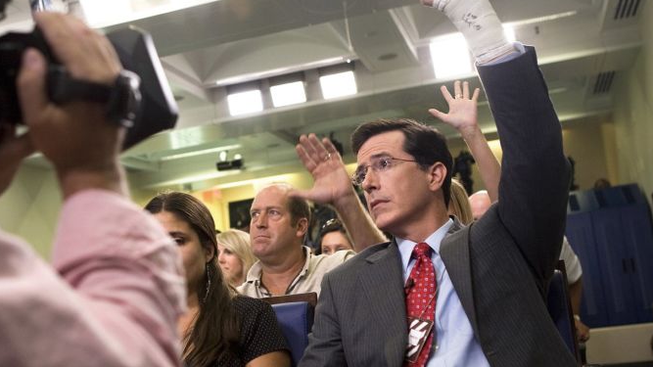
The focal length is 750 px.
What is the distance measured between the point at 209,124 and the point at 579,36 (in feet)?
12.2

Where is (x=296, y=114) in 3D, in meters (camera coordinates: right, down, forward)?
(-0.32, -0.73, 7.88)

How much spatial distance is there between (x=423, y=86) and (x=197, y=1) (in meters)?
3.07

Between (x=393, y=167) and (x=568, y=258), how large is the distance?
78.0 inches

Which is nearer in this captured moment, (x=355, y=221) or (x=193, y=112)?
(x=355, y=221)

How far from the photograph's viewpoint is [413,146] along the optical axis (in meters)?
2.14

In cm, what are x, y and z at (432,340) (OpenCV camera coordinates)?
(24, 36, 177)

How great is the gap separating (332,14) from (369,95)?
233cm

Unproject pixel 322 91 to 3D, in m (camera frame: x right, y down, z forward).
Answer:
(-0.04, -0.91, 7.49)

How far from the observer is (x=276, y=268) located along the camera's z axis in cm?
340

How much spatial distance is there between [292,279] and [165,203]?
47.7 inches

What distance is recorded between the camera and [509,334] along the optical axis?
1684 mm

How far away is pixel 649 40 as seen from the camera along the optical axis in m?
6.55

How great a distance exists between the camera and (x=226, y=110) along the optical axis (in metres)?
7.85

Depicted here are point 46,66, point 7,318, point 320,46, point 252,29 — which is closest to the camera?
point 7,318

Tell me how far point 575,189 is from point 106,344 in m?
11.7

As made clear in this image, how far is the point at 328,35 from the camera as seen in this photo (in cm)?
681

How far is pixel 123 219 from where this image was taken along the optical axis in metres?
0.69

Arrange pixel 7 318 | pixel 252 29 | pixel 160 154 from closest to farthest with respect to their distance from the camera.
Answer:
1. pixel 7 318
2. pixel 252 29
3. pixel 160 154

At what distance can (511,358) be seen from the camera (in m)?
1.65

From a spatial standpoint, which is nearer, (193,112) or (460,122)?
(460,122)

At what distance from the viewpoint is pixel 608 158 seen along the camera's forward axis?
1202 cm

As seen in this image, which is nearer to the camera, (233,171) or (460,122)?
(460,122)
